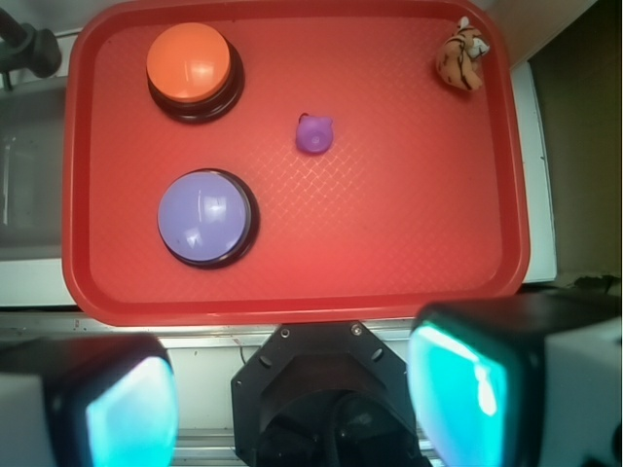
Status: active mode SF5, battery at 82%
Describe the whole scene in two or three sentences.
A red tray with rounded corners holds two domed buttons, one orange and one purple, along with a tiny purple object and a small tiger figure in the top right corner. At the bottom edge, a black bracket sits between two gripper fingers with glowing cyan surfaces.

depth from camera for the small purple toy at column 314, row 133
(Unit: inches) A rough figure will do. Answer in JSON.
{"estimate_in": 10}

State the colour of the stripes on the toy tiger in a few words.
Black

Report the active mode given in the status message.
SF5

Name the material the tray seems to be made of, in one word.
Plastic

When you look at this picture and think about how far things are from the camera, which would you say is nearer, the point at column 33, row 96 or the orange domed button at column 189, row 62? Answer in JSON.
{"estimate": "orange domed button at column 189, row 62"}

